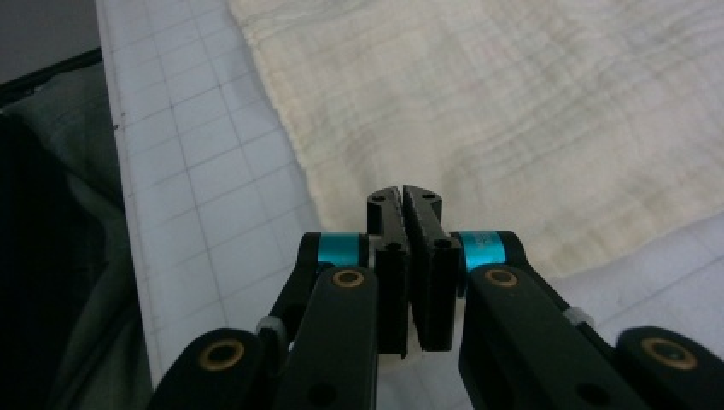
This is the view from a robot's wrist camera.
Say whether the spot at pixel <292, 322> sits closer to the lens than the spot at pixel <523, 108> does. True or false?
True
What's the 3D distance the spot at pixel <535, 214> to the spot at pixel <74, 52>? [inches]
65.4 inches
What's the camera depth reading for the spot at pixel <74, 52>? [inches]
50.6 inches
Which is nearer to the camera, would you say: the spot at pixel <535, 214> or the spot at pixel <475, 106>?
The spot at pixel <535, 214>
